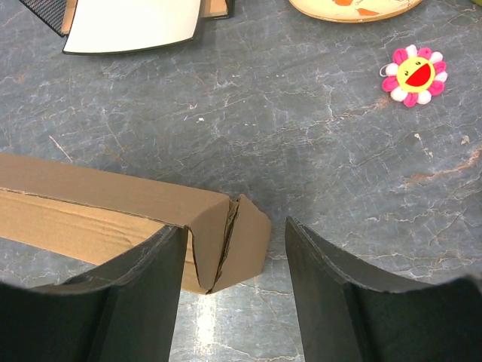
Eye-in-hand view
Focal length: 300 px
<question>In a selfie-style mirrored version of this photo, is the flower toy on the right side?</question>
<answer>no</answer>
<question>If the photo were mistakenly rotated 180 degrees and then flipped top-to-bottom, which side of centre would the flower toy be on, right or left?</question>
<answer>left</answer>
